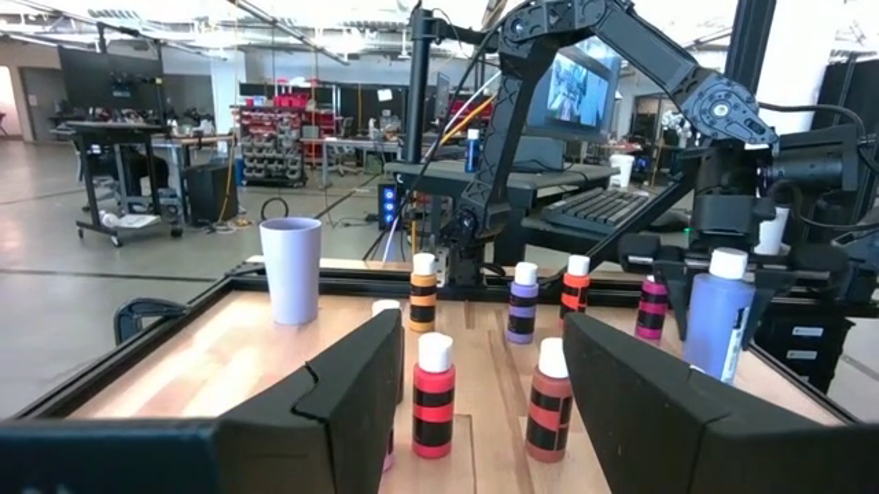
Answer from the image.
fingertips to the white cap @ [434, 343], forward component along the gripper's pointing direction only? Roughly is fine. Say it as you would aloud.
twenty centimetres
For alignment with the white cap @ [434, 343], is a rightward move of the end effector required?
nope
